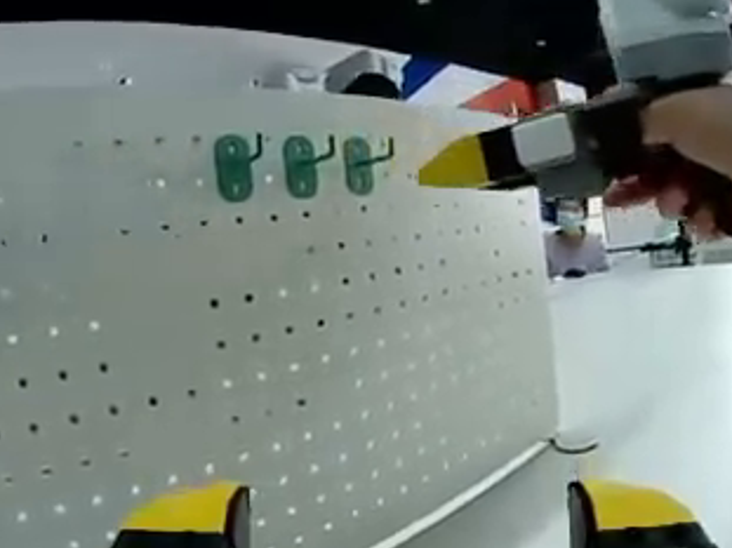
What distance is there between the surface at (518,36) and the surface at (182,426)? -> approx. 173.2 inches
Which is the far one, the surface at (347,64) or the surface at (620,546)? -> the surface at (347,64)
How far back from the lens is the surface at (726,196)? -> approx. 7.6 inches
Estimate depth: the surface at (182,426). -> approx. 11.2 inches
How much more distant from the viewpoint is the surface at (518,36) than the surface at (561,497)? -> approx. 135.3 inches
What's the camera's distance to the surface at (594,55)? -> approx. 168.5 inches
